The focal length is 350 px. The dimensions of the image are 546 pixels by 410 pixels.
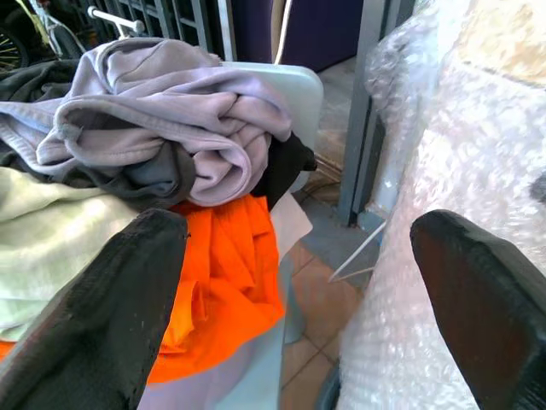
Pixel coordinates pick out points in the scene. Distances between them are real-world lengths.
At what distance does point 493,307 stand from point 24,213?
0.792ft

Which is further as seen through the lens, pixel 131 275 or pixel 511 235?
pixel 511 235

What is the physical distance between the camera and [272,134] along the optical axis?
316mm

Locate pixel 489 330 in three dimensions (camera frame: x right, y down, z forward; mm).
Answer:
(43, 26, 70)

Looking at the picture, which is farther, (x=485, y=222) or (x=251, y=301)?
(x=251, y=301)

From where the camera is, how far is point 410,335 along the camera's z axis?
21.0 cm

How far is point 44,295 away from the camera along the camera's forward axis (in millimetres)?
193

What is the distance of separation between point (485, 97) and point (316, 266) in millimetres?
870

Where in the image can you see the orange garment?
(231, 289)

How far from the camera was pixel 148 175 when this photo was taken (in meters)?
0.245

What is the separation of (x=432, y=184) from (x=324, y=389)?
744 millimetres

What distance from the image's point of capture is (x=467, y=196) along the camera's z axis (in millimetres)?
159

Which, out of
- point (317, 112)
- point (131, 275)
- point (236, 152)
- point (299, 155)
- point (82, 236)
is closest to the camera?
point (131, 275)

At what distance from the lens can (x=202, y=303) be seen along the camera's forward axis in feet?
0.748

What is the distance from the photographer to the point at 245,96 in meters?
0.294

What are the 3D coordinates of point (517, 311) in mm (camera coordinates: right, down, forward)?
(43, 20, 62)

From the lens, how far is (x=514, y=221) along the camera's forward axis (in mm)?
142

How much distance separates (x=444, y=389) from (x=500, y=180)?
121 mm
